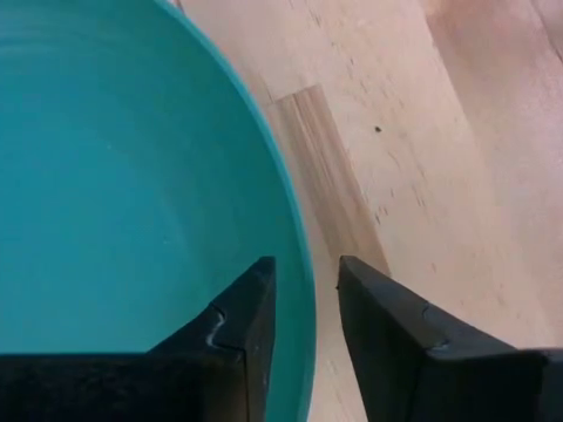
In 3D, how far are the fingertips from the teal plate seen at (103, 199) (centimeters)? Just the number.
9.6
